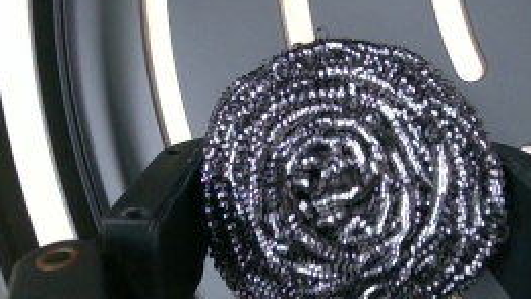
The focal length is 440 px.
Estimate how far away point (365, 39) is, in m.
0.12
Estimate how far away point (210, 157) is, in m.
0.07
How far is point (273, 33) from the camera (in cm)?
12.2
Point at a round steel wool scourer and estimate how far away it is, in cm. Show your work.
Location: (355, 169)
Endpoints: (212, 254), (480, 121)
Apparent size = sqrt((480 - 212)**2 + (254 - 121)**2) = 299 px
True size ~ 4.7 cm
Distance from the camera = focal length * true size / apparent size = 440 * 4.7 / 299 = 6.9 cm
